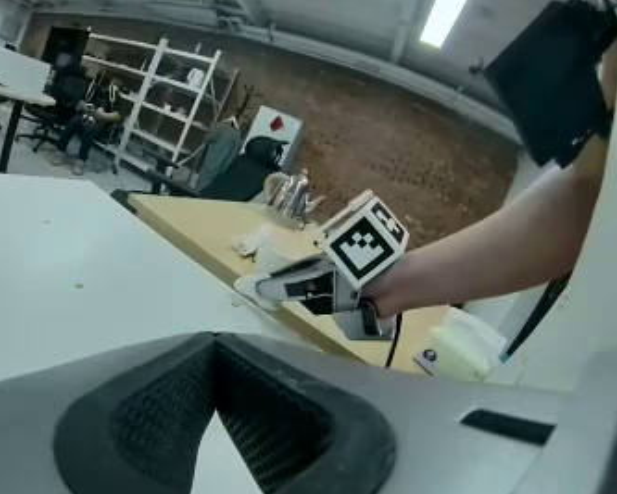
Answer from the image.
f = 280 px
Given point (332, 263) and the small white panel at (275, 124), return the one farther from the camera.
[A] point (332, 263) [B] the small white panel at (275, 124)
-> [B]
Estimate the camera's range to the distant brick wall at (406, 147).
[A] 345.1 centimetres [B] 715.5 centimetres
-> [A]
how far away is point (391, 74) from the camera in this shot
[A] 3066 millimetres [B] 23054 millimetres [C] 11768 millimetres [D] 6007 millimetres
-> [A]
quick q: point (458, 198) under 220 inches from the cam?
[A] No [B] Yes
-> [B]
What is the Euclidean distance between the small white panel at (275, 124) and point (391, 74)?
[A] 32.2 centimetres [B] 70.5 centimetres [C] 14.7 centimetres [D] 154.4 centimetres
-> [D]
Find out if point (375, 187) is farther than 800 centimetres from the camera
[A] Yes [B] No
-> [B]
